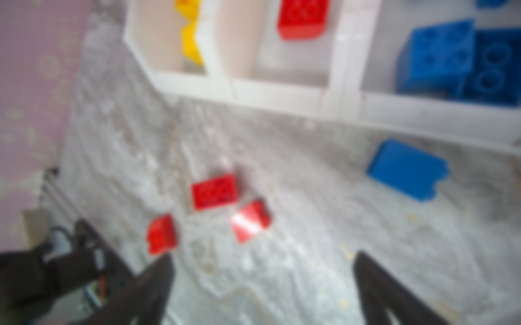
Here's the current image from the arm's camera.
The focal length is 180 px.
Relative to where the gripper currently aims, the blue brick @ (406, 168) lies 11 centimetres to the right and 2 centimetres up.
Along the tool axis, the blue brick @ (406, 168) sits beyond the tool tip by 6 centimetres.
